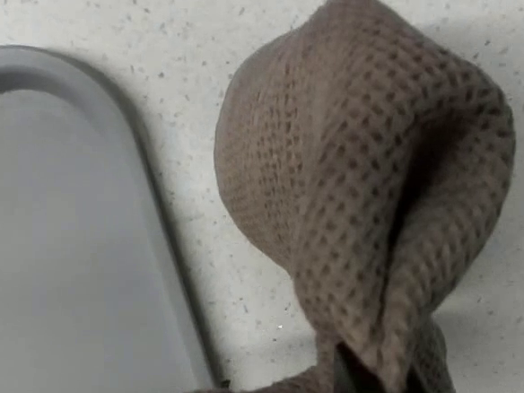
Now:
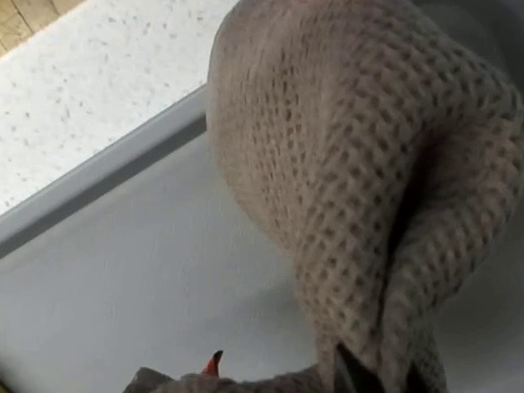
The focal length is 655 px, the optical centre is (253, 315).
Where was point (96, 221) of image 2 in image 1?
out of view
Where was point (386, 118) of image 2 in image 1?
moved
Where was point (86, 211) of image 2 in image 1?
out of view
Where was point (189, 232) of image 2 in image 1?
out of view
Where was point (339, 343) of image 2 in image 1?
on the gripper
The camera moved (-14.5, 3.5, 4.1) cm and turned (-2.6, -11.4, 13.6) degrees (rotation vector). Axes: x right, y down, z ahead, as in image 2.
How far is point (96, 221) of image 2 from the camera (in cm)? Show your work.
Match in image 1: out of view, so can't triangulate
Depth ≈ 35.7 cm
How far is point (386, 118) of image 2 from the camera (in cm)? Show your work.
Match in image 1: it moved, so can't triangulate
Depth ≈ 14.3 cm
